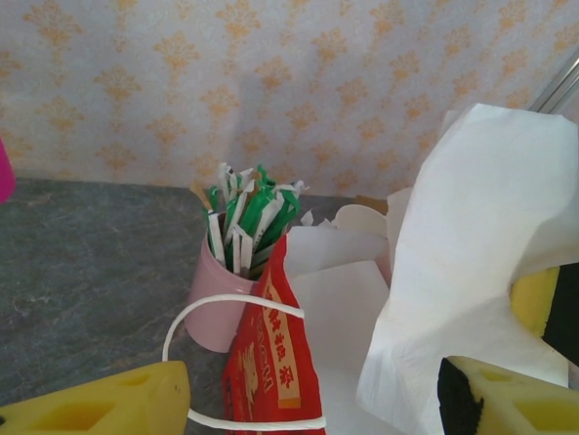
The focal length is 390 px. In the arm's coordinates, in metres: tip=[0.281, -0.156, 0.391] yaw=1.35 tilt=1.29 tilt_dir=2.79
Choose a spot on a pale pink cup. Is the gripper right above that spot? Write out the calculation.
Pale pink cup: at (217, 318)
Going straight down, the gripper lands: below the image
Offset right in the image: about 0.006 m
Offset up in the image: about 0.209 m
Image right, in the arm's axes = (cos(yaw), sin(yaw)) = (cos(1.35), sin(1.35)) = (0.219, 0.976)
Image up, in the arm's axes = (-sin(yaw), cos(yaw)) = (-0.976, 0.219)
Move = offset right * image right + offset up * image up = 0.006 * (0.219, 0.976) + 0.209 * (-0.976, 0.219) = (-0.203, 0.052) m
Target = tip + move = (0.281, -0.156) + (-0.203, 0.052) = (0.078, -0.104) m
Distance to move = sqrt((-0.203)^2 + 0.052^2) = 0.210 m
Lined up (within 0.02 m)? 0.210 >= 0.02, so no
